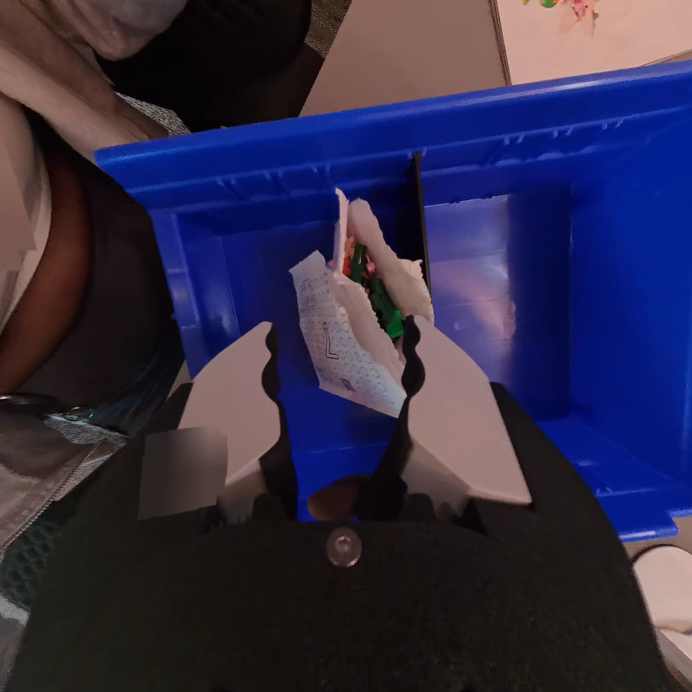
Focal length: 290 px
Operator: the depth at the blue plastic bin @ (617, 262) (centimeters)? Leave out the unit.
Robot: 18.7
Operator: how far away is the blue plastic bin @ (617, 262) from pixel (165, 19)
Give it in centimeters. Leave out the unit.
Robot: 34.7
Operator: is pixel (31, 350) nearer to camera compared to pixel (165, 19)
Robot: no
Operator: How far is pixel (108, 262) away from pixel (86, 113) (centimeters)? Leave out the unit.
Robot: 10.9
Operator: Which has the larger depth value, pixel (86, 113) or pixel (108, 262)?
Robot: pixel (108, 262)
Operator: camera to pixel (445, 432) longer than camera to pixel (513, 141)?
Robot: no
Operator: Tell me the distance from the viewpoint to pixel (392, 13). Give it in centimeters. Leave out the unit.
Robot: 19.3
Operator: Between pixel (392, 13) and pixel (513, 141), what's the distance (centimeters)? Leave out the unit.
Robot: 14.1
